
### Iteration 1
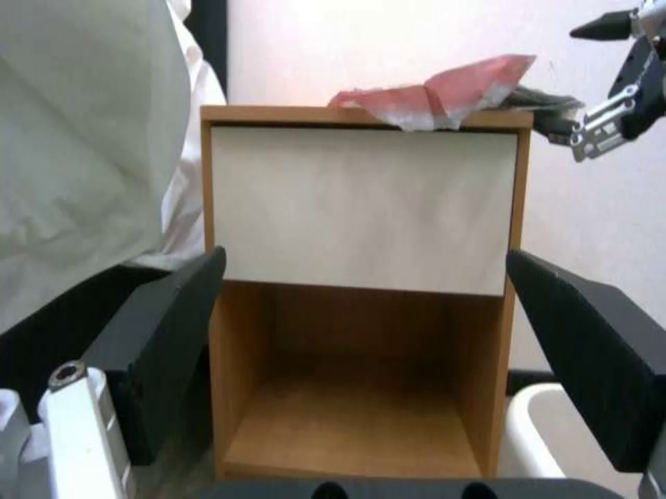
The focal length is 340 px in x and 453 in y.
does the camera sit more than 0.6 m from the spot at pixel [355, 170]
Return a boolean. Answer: false
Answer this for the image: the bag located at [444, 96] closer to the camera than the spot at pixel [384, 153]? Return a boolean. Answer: true
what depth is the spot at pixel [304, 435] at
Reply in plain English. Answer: Looks like 0.545 m.

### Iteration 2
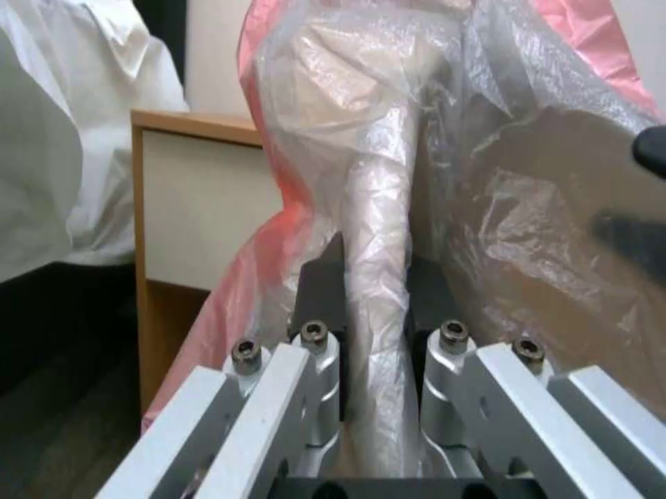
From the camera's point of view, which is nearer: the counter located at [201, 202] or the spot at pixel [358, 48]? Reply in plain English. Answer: the spot at pixel [358, 48]
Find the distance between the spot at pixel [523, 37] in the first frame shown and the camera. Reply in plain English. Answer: Maybe 0.662 m.

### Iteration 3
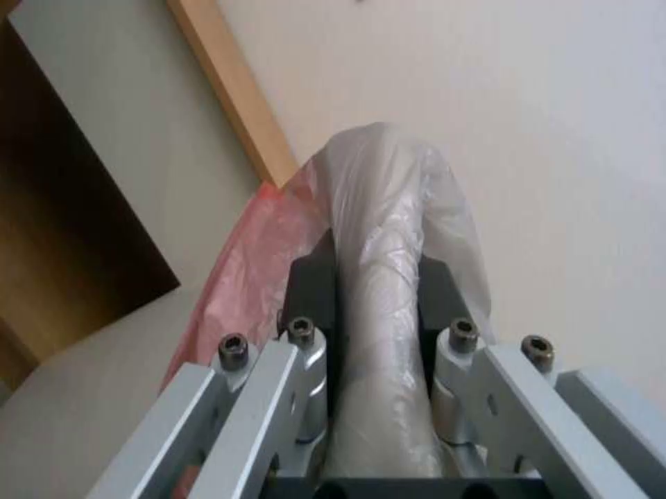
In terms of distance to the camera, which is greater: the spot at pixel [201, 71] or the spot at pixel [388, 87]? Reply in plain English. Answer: That would be the spot at pixel [388, 87].
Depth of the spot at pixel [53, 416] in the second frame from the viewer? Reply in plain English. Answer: It's 0.583 m away.
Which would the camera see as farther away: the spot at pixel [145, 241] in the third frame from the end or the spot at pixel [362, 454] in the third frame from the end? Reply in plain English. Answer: Probably the spot at pixel [362, 454] in the third frame from the end.
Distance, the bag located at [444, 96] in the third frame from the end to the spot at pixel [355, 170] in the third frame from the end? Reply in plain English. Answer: Roughly 0.148 m.
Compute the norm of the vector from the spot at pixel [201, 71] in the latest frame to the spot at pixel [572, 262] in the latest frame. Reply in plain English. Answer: It comes to 0.777 m.
